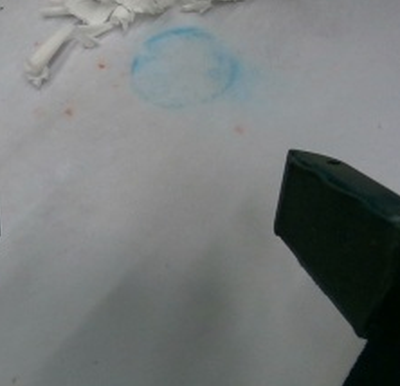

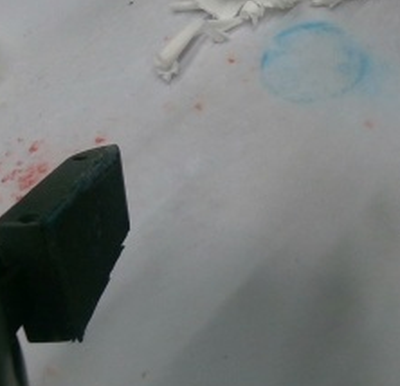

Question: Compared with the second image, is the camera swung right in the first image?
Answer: Yes

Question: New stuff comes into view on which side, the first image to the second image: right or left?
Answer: Left

